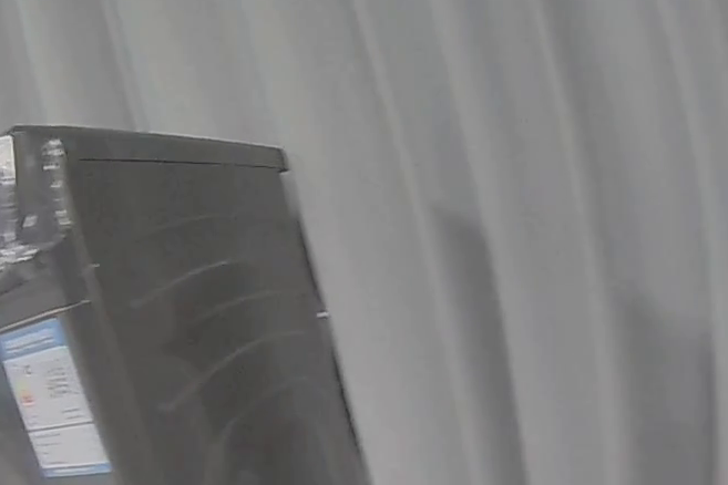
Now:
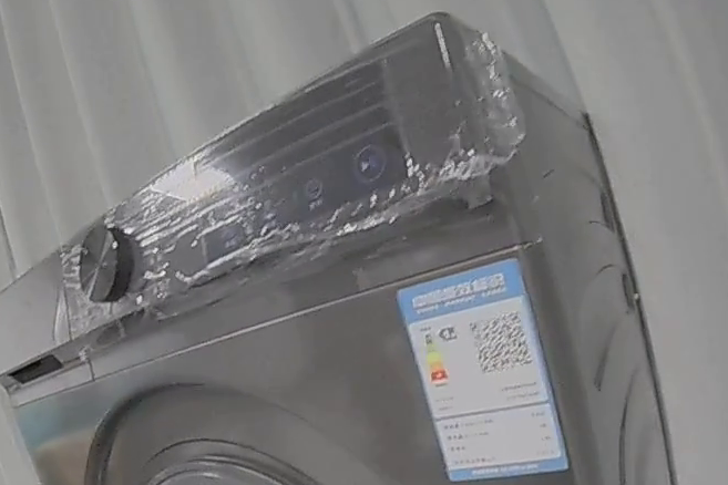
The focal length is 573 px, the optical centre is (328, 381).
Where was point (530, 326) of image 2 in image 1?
[73, 367]
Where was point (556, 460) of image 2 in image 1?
[103, 464]
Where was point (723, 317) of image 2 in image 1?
[409, 333]
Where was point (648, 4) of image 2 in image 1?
[355, 50]
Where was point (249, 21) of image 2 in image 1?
[32, 44]
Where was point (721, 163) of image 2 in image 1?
[412, 196]
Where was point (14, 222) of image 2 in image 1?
out of view
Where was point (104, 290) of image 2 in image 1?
out of view
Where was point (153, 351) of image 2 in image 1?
out of view
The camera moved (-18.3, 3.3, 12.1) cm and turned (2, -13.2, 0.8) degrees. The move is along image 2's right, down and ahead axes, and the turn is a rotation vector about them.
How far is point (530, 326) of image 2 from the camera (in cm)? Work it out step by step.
Match in image 1: (73, 367)
Lens distortion: too large to triangulate
Depth by eye ≈ 27.3 cm
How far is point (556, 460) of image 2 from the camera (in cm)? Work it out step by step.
Match in image 1: (103, 464)
Lens distortion: too large to triangulate
Depth by eye ≈ 28.3 cm
